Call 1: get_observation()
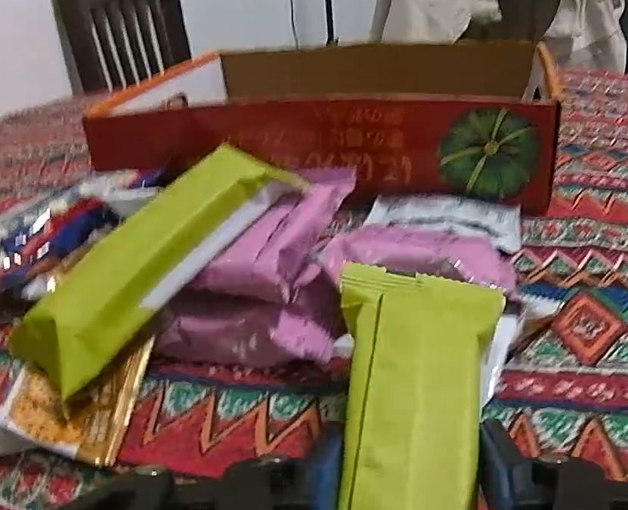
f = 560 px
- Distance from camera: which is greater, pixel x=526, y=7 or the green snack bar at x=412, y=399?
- pixel x=526, y=7
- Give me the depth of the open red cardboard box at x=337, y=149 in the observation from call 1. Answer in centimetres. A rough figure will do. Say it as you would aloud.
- thirty-three centimetres
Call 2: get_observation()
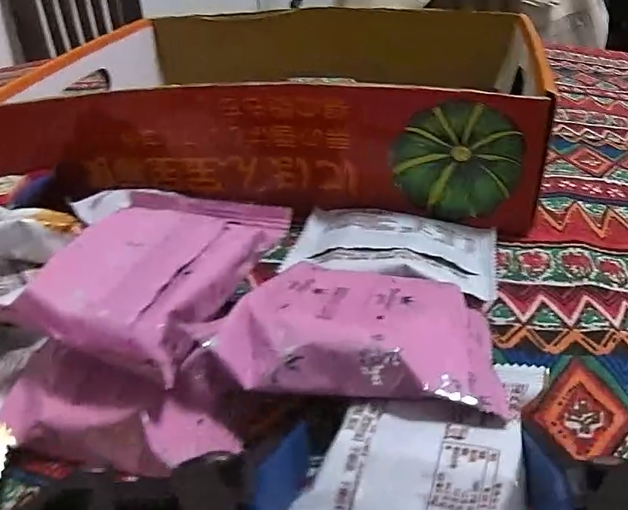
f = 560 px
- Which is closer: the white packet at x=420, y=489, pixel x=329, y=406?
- the white packet at x=420, y=489
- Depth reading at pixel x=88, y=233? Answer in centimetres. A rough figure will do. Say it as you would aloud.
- twenty centimetres
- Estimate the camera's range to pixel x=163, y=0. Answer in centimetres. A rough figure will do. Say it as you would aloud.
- one hundred thirty-one centimetres
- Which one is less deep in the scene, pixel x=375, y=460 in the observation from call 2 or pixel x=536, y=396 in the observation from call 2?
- pixel x=375, y=460 in the observation from call 2
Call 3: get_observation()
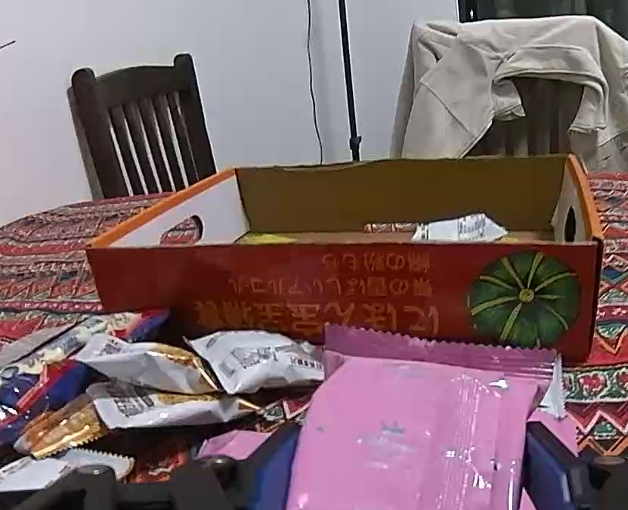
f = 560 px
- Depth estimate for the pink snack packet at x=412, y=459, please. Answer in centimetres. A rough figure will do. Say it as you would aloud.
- twelve centimetres
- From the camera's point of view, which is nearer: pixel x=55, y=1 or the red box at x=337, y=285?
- the red box at x=337, y=285
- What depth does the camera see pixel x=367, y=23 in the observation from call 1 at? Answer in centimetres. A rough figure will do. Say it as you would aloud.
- one hundred eighty-five centimetres
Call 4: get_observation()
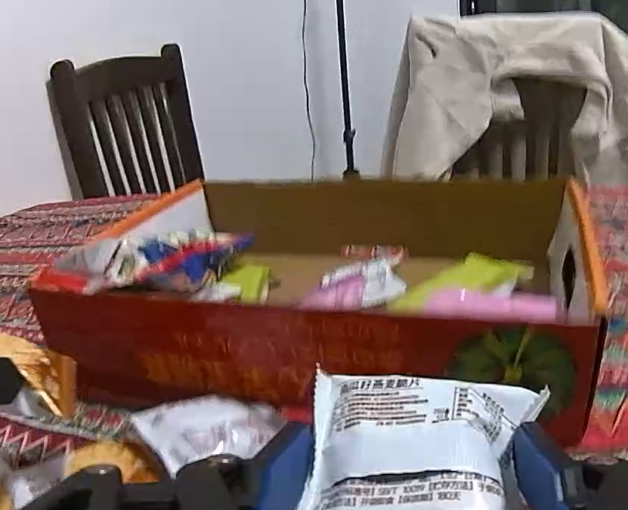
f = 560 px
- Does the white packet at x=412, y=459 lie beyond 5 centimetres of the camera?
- yes
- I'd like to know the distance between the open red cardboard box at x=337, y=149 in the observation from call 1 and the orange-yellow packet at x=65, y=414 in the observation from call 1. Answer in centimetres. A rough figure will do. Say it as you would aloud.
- twenty-two centimetres
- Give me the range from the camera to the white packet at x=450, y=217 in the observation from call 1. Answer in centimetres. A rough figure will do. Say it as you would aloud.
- twenty-nine centimetres
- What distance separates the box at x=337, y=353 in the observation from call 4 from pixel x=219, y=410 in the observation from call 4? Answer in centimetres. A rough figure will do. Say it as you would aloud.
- six centimetres
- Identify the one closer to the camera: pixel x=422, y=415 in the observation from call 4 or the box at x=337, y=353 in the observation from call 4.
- pixel x=422, y=415 in the observation from call 4
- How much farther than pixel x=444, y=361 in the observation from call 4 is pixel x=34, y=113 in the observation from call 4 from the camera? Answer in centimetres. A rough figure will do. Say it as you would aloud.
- sixty-four centimetres
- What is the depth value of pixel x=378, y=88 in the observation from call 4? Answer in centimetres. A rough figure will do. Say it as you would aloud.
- one hundred eighty-two centimetres
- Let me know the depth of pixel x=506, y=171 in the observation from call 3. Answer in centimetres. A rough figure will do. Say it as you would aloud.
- forty-six centimetres
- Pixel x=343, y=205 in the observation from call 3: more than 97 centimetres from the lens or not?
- no
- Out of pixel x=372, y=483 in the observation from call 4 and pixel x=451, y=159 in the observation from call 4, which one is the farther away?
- pixel x=451, y=159 in the observation from call 4
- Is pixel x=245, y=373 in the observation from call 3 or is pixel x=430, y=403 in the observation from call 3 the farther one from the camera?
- pixel x=245, y=373 in the observation from call 3
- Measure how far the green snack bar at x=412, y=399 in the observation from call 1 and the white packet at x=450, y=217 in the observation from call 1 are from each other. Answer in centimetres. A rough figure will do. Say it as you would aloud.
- eighteen centimetres
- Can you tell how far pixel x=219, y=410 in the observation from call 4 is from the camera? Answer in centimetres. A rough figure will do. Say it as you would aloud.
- twenty-six centimetres
